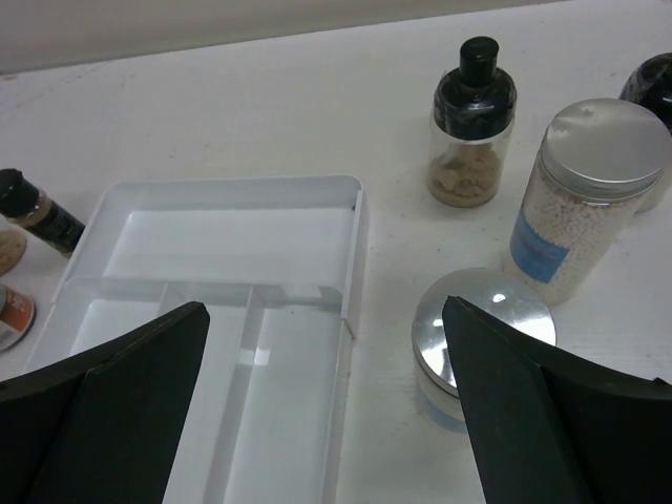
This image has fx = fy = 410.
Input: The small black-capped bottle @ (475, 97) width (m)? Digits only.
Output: 0.059
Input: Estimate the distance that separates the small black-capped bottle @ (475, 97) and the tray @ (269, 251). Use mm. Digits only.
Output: 219
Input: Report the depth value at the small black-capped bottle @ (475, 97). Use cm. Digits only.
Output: 28.8
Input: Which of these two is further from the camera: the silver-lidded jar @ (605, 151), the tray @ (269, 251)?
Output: tray
